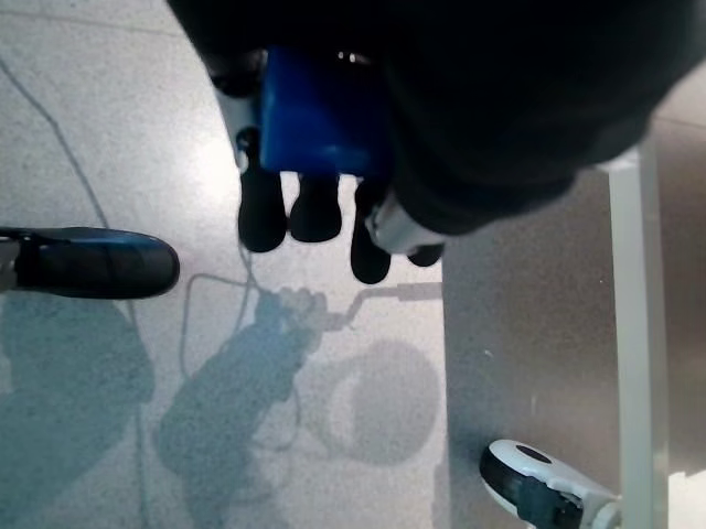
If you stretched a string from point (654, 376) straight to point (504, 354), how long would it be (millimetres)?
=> 186
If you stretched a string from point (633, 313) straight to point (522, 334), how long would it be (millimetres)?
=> 182
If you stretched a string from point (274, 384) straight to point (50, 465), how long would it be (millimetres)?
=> 222
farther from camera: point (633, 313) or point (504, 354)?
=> point (504, 354)
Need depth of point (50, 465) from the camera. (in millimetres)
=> 331
